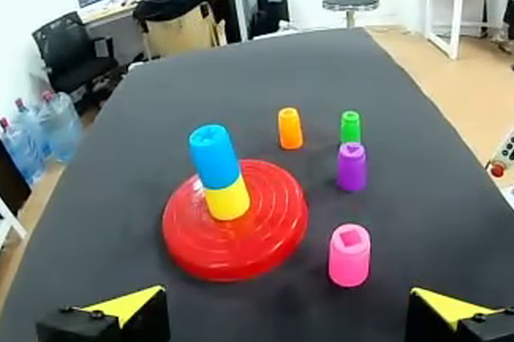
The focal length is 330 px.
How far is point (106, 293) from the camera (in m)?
0.32
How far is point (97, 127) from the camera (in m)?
0.63
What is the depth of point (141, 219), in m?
0.41
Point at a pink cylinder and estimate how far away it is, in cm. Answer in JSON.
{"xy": [350, 243], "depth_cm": 30.1}
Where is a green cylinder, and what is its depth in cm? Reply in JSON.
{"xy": [350, 117], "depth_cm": 43.9}
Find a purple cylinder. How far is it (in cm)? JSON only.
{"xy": [353, 171], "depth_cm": 39.3}
